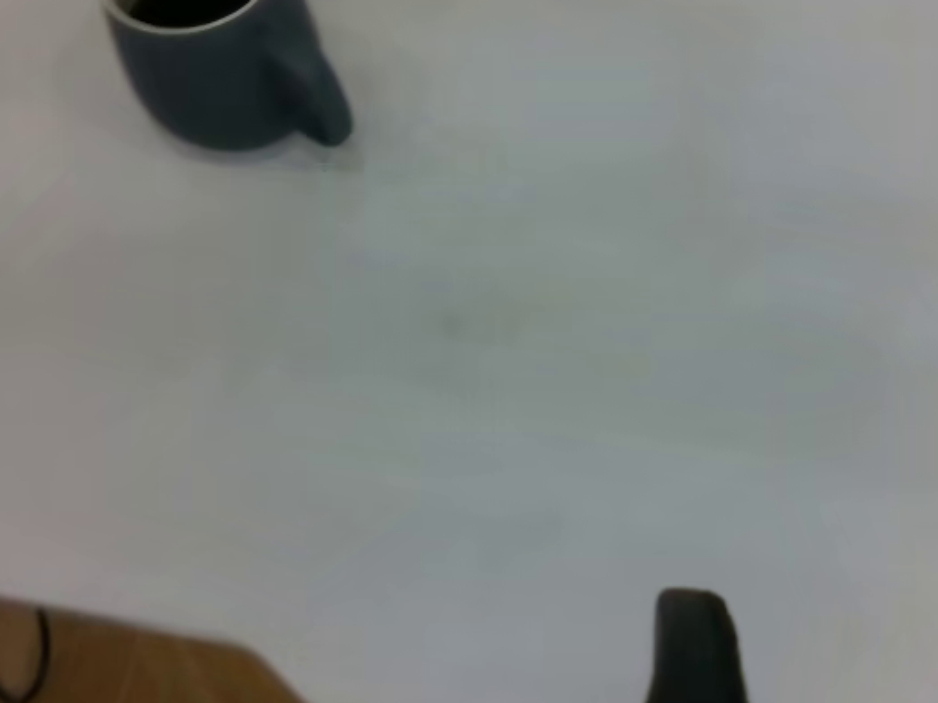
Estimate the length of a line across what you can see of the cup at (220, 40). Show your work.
Real size ≈ 9.2 cm
Opposite edges: (127, 79), (305, 5)
Size in the image = √((305 - 127)² + (79 - 5)²) = 193 px
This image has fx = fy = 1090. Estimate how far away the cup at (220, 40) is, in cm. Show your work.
Depth = focal length × real size / size in the image = 1090 × 9.2 / 193 = 52.0 cm
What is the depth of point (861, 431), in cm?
50.6
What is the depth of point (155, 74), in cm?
51.0
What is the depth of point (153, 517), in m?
0.488
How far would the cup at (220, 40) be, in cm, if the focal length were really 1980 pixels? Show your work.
Depth = focal length × real size / size in the image = 1980 × 9.2 / 193 = 94.4 cm
